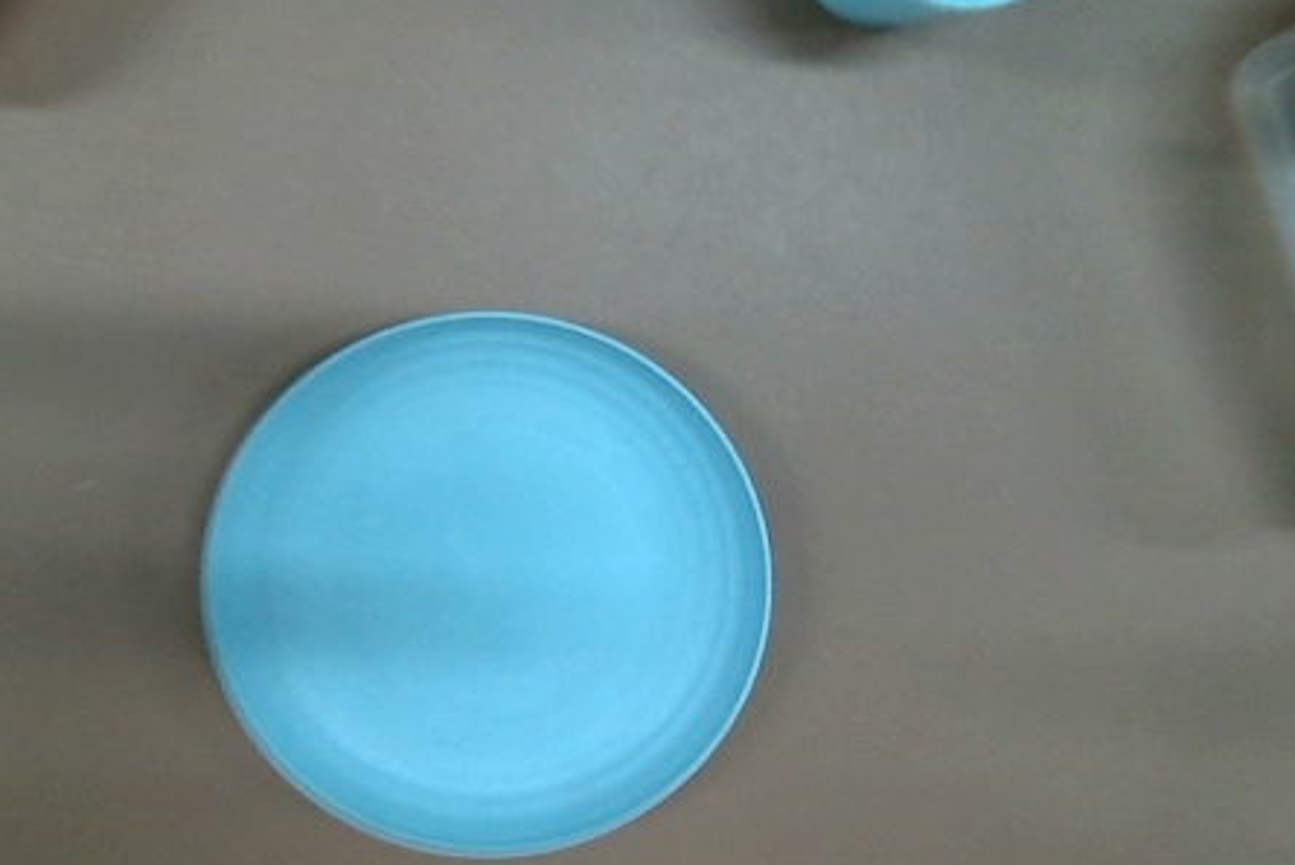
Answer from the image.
The blue plate is roughly 20.5 cm across.
